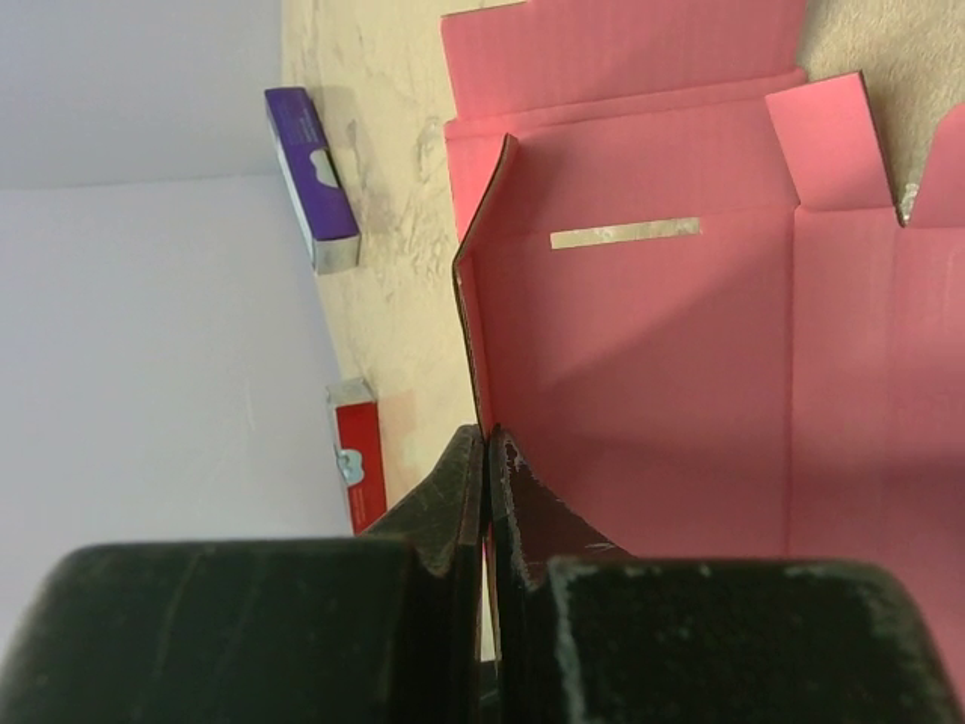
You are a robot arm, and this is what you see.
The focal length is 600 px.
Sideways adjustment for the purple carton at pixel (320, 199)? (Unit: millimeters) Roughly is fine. left by 151 millimetres
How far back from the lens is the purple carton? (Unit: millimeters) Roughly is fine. ~518 millimetres
